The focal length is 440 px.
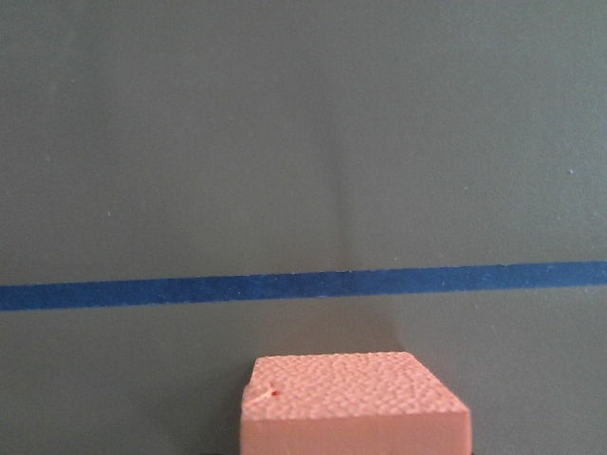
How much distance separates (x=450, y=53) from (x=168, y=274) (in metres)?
0.141

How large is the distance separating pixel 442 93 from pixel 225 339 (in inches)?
5.06

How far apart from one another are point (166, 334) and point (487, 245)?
129 millimetres

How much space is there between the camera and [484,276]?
17.3 centimetres

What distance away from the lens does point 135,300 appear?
0.551 feet

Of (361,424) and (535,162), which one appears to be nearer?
(361,424)

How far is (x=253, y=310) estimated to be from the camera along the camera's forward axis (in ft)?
0.555

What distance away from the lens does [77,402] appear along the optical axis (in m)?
0.166

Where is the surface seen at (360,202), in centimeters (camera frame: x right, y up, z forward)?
(2.2, 1.1, 17.2)

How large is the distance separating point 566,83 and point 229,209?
0.474ft

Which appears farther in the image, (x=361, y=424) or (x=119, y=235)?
(x=119, y=235)

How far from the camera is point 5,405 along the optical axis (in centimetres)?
16.5

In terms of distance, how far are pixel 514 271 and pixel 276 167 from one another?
4.02 inches

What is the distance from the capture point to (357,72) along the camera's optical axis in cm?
17.4

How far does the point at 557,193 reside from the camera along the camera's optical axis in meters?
0.176

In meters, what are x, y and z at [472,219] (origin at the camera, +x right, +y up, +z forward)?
(0.067, 0.004, 0.174)

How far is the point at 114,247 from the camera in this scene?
16.8 centimetres

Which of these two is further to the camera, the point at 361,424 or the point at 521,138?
the point at 521,138

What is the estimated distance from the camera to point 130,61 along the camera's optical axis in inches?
6.74

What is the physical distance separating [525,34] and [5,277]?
0.225m

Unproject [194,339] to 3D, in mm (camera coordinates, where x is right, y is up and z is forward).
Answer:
(-41, -42, 168)
